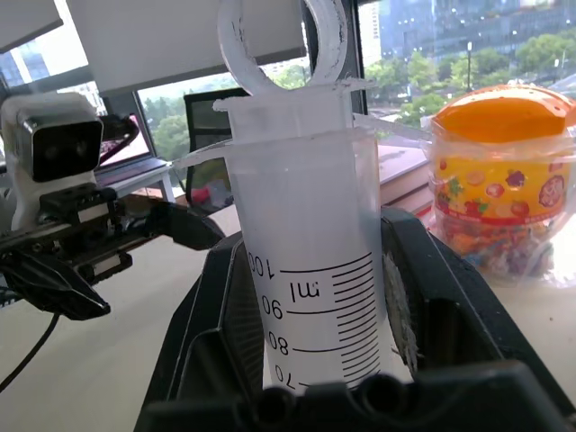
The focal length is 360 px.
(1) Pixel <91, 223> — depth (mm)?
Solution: 208 millimeters
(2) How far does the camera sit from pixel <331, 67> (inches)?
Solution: 3.0 inches
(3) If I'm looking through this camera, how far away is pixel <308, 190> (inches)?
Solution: 2.9 inches
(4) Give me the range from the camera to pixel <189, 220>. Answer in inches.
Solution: 8.9 inches
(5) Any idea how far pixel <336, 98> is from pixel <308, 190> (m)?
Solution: 0.020 meters
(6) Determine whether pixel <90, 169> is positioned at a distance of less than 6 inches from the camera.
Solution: Nope
